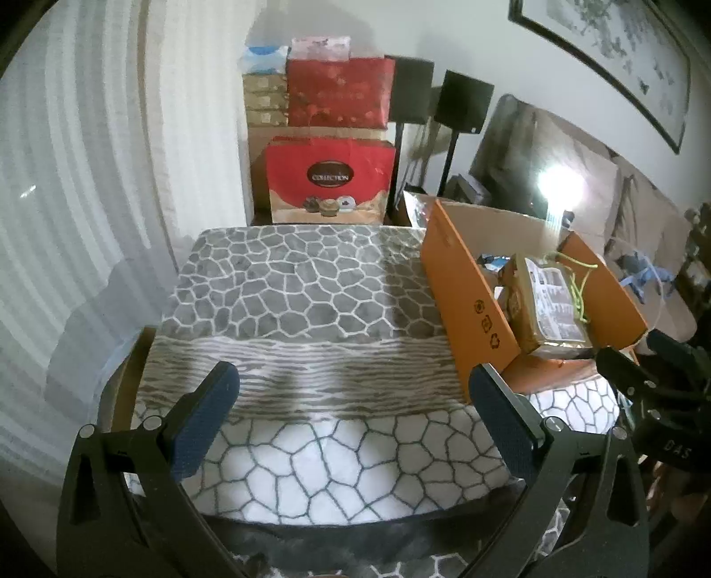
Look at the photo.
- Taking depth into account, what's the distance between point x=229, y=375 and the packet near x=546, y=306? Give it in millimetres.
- Somewhere around 331 mm.
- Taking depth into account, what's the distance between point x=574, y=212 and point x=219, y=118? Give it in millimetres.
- Somewhere around 867 mm.
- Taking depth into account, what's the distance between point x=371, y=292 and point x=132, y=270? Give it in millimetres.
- Somewhere around 432 mm.
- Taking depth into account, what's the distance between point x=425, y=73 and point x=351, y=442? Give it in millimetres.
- Somewhere around 885 mm.
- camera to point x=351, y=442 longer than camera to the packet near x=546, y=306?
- no
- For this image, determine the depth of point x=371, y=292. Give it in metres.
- Approximately 0.345 m.
